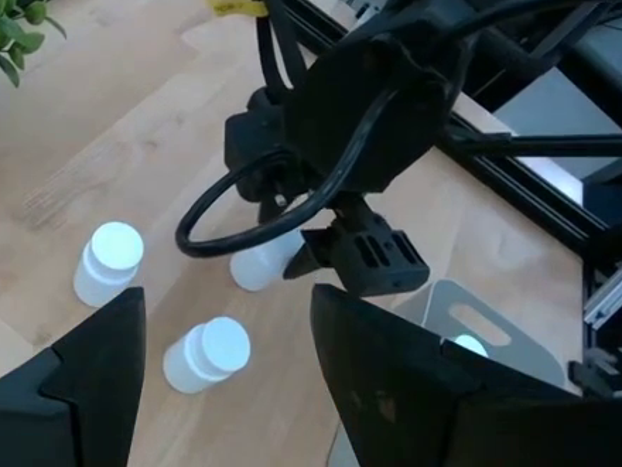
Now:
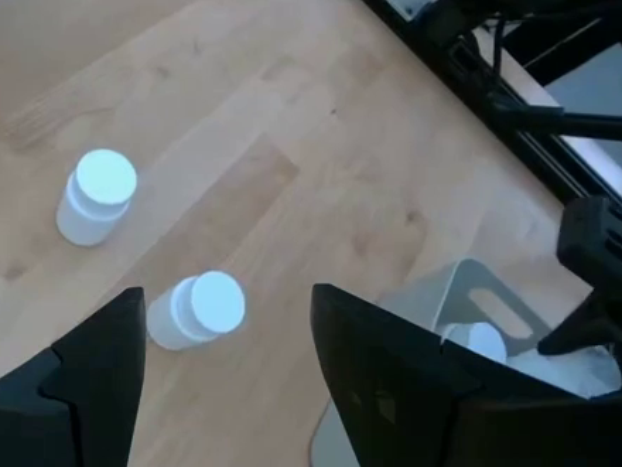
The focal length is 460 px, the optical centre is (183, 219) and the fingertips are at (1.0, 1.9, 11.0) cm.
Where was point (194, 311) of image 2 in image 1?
[206, 353]
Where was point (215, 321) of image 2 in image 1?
[226, 361]
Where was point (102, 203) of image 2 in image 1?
[116, 268]
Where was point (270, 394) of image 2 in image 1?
[283, 424]
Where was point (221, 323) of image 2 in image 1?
[231, 362]
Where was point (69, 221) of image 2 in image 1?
[86, 287]
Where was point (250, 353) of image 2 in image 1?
[261, 388]
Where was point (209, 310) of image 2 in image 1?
[219, 351]
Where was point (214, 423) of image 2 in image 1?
[236, 456]
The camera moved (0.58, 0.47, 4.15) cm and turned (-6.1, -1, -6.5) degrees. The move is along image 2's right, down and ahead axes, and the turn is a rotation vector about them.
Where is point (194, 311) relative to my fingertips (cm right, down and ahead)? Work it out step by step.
Match in image 1: (206, 353)
Lens distortion: small
Without the rotation = (206, 353) rotated by (6.1, 1, 6.5) degrees = (201, 304)
Disparity in x = 201 - 194 = 7 px, too small to triangulate
Estimated depth ≈ 25.0 cm
Right of the camera = (x - centre x) * depth / focal length = (194 - 183) * 25.0 / 460 = 0.6 cm
Down from the camera = (y - centre y) * depth / focal length = (311 - 219) * 25.0 / 460 = 5.0 cm
From the fingertips = (right, down, depth) - fingertips = (0.6, 5.0, 25.0) - (1.0, 1.9, 11.0) = (-0.4, 3.1, 14.0) cm
Between the fingers? no
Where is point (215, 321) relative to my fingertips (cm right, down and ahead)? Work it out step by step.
Match in image 1: (226, 361)
Lens distortion: small
Without the rotation = (226, 361) rotated by (6.1, 1, 6.5) degrees = (220, 313)
Disparity in y = 313 - 321 = -8 px, too small to triangulate
Estimated depth ≈ 25.1 cm
Right of the camera = (x - centre x) * depth / focal length = (215 - 183) * 25.1 / 460 = 1.7 cm
Down from the camera = (y - centre y) * depth / focal length = (321 - 219) * 25.1 / 460 = 5.6 cm
From the fingertips = (right, down, depth) - fingertips = (1.7, 5.6, 25.1) - (1.0, 1.9, 11.0) = (0.7, 3.7, 14.1) cm
Between the fingers? no
